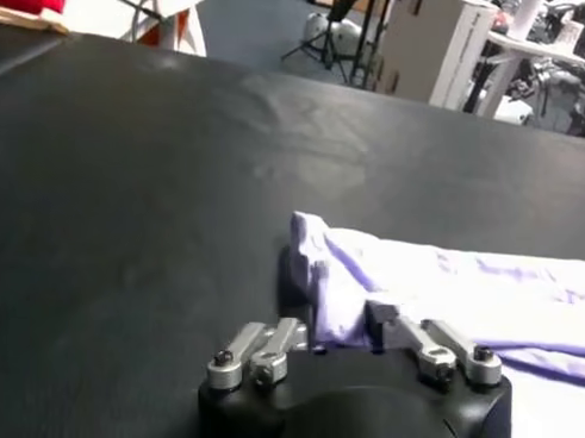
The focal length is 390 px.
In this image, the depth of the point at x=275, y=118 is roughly 42.7cm.
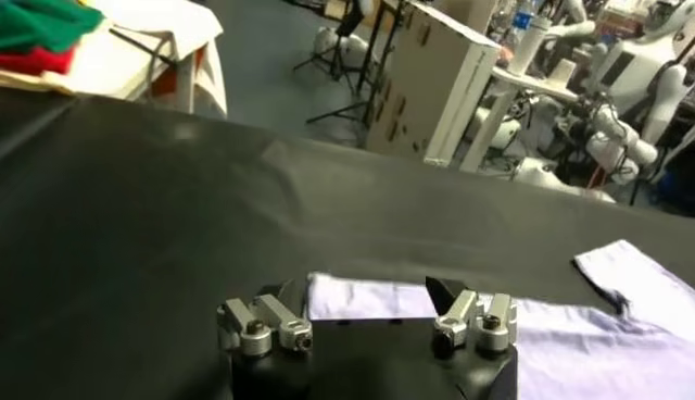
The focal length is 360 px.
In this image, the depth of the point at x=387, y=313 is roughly 28.3cm.
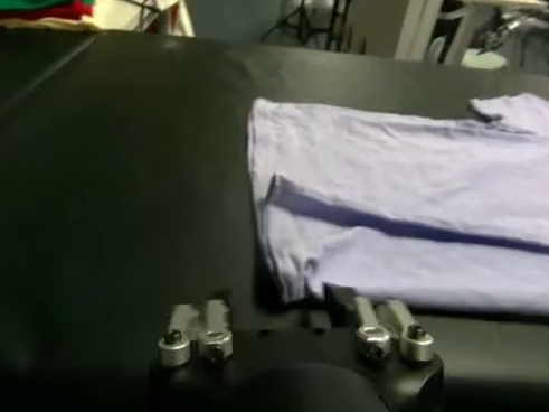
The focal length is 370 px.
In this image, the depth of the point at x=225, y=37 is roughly 313.6cm.
